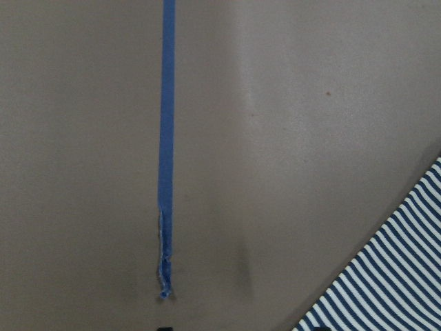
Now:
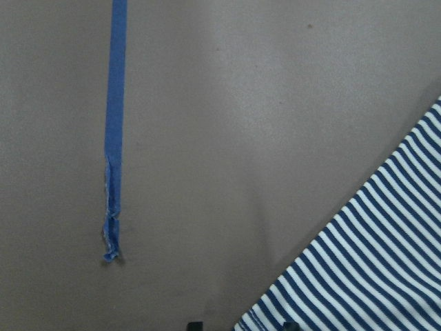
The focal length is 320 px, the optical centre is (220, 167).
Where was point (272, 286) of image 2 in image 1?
[302, 321]
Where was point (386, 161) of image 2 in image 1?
[395, 212]
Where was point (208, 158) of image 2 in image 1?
[245, 209]
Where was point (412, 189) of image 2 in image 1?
[417, 238]
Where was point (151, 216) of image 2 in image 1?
[198, 258]
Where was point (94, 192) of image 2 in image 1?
[149, 237]
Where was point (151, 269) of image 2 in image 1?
[199, 305]
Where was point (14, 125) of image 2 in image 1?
[79, 178]
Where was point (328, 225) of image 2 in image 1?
[347, 268]
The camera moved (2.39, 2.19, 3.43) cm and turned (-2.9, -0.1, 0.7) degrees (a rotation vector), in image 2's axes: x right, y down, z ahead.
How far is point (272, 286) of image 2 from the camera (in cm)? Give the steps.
Same point in image 1: (302, 321)
Lens distortion: small
With the camera's turn undone = (302, 321) rotated by (2.9, 0.1, -0.7) degrees = (302, 301)
Shift in x = 302 - 272 = 30 px
Pixels from centre = 302 - 220 = 82 px
Depth = (focal length * move right - pixels from centre * move ahead) / shift = (320 * 2.39 - 82 * 3.43) / 30 = (764.8 - 281.26) / 30 = 483.54 / 30 = 16.1 cm
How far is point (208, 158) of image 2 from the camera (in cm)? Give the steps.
Same point in image 1: (245, 209)
Lens distortion: small
With the camera's turn undone = (245, 209) rotated by (2.9, 0.1, -0.7) degrees = (246, 192)
Shift in x = 246 - 208 = 38 px
Pixels from centre = 246 - 220 = 26 px
Depth = (focal length * move right - pixels from centre * move ahead) / shift = (320 * 2.39 - 26 * 3.43) / 38 = (764.8 - 89.18) / 38 = 675.62 / 38 = 17.8 cm
